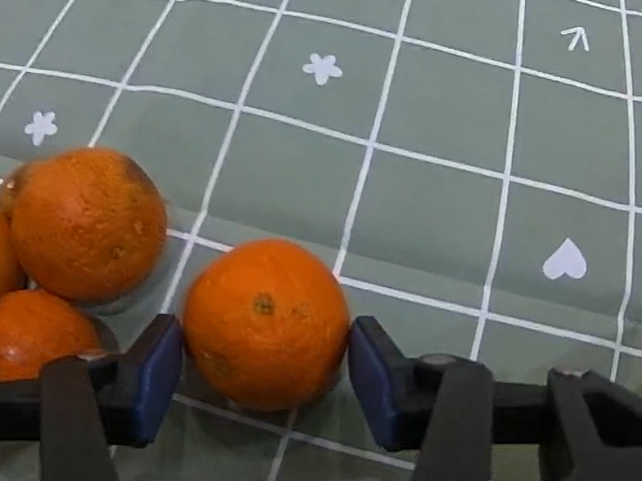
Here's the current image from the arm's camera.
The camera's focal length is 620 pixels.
To grasp the orange at (264,318), what opening width is needed, in mm? 42 mm
How far into the scene is the orange at (264,318), counting from the camera, in mm? 147 mm
